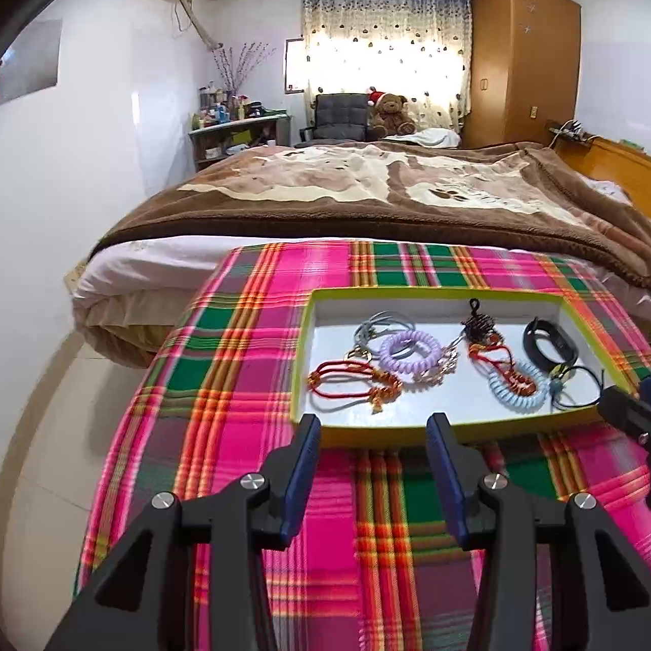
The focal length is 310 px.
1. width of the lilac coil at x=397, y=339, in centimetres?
Roughly 5.2 cm.
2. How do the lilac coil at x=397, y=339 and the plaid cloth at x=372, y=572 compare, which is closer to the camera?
The plaid cloth.
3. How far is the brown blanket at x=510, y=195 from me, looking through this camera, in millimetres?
Roughly 992 mm.
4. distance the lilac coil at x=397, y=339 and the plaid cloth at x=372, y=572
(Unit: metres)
Roughly 0.187 m.
